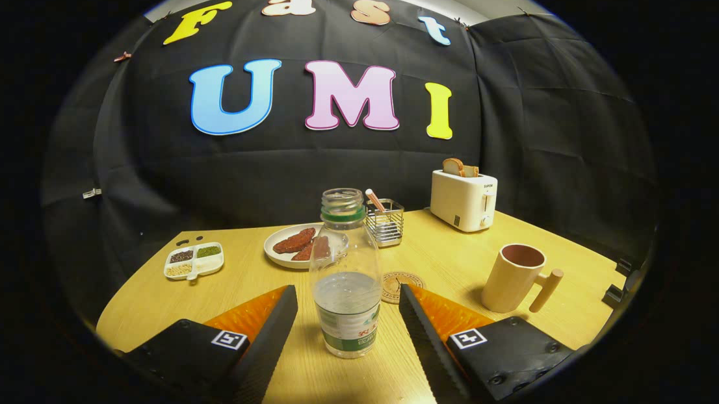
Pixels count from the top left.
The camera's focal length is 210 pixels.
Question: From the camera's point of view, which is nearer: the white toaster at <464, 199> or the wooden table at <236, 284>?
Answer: wooden table

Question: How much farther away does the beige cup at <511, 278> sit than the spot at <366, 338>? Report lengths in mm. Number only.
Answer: 37

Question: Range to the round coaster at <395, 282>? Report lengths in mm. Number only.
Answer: 327

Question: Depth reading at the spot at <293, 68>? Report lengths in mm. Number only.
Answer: 535

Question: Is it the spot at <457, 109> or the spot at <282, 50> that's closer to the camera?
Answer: spot at <282, 50>

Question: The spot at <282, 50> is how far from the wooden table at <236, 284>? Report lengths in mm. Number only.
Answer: 784

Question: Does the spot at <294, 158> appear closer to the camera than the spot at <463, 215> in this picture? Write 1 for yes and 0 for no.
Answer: 0

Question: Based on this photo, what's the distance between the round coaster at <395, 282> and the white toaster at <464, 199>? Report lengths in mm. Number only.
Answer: 321

